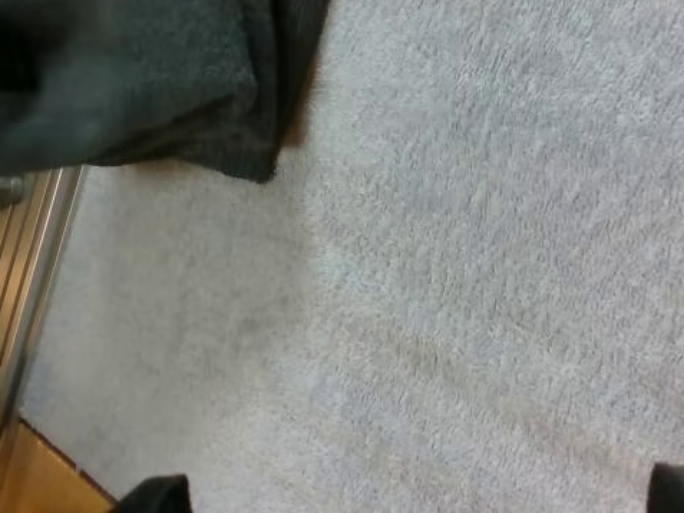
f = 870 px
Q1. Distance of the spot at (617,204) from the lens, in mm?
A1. 311 mm.

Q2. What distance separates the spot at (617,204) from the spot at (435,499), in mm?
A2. 140 mm.

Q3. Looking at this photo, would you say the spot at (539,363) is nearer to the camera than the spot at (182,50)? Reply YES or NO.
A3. YES.

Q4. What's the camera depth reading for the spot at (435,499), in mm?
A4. 354 mm.

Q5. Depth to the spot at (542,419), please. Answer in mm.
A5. 325 mm.

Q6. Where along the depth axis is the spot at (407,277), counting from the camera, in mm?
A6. 374 mm.

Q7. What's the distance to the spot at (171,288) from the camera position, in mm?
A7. 487 mm.

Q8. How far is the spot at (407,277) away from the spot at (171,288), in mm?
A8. 167 mm.

